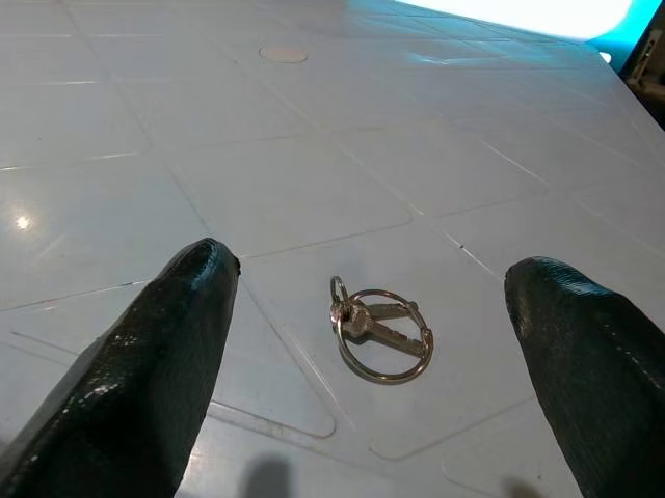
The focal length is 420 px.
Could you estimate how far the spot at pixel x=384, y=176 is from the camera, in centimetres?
Approx. 27.8 cm.
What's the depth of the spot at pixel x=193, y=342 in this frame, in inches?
Approx. 2.8 in.
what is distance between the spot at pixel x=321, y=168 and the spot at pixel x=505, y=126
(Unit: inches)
Approx. 7.6 in.
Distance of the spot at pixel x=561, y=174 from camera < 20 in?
Yes.
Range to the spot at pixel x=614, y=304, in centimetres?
Approx. 7.3 cm.
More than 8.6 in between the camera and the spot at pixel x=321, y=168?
Yes.
